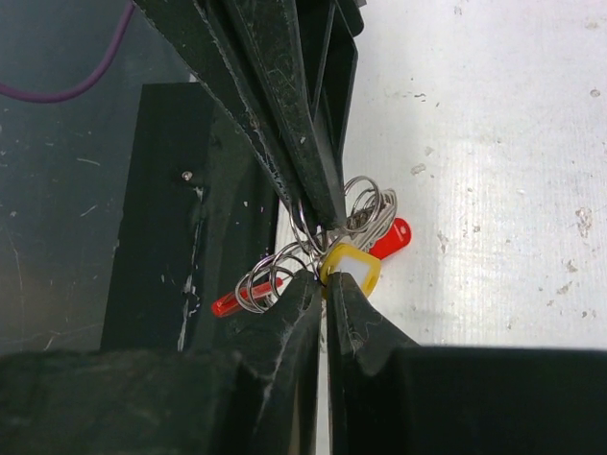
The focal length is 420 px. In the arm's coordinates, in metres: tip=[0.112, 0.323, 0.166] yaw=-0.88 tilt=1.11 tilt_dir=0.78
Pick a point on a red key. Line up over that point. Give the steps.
Red key: pixel (225, 306)
Spot straight below the gripper: (362, 306)
Error right in the picture ≈ -0.098 m
Error up in the picture ≈ -0.001 m
Picture right, in the arm's axes = (cos(yaw), sin(yaw)) = (cos(-0.88), sin(-0.88)) = (0.637, -0.771)
Picture up, in the arm's axes = (-sin(yaw), cos(yaw)) = (0.771, 0.637)
Move = error right × picture right + error up × picture up = -0.098 × (0.637, -0.771) + (-0.001) × (0.771, 0.637) = (-0.063, 0.075) m
Target = tip + move = (0.112, 0.323) + (-0.063, 0.075) = (0.049, 0.398) m
Length of the move = √((-0.063)² + 0.075²) = 0.098 m
Already lined up (within 0.02 m)? 0.098 ≥ 0.02, so no
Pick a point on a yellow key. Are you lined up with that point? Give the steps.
Yellow key: pixel (355, 263)
Spot straight below the gripper: (362, 306)
Error right in the picture ≈ 0.010 m
Error up in the picture ≈ 0.009 m
Picture right, in the arm's axes = (cos(yaw), sin(yaw)) = (cos(-0.88), sin(-0.88)) = (0.637, -0.771)
Picture up, in the arm's axes = (-sin(yaw), cos(yaw)) = (0.771, 0.637)
Move = error right × picture right + error up × picture up = 0.010 × (0.637, -0.771) + 0.009 × (0.771, 0.637) = (0.013, -0.002) m
Target = tip + move = (0.112, 0.323) + (0.013, -0.002) = (0.125, 0.321) m
Length of the move = √(0.013² + (-0.002)²) = 0.013 m
Lined up (within 0.02 m)? 0.013 < 0.02, so yes
